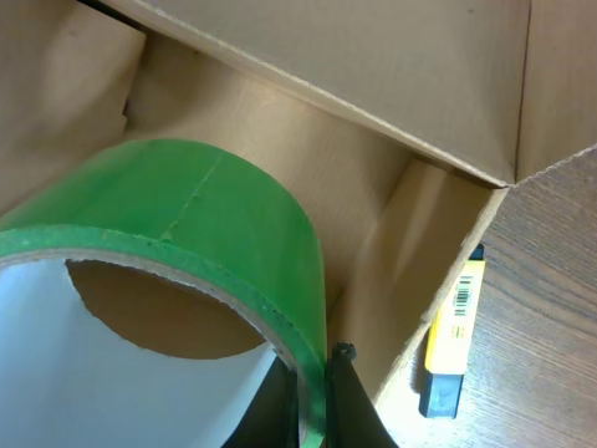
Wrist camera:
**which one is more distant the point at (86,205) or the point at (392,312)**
the point at (392,312)

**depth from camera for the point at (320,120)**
about 21.5 cm

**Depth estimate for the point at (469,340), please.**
about 24.1 cm

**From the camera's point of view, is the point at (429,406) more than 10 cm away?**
yes

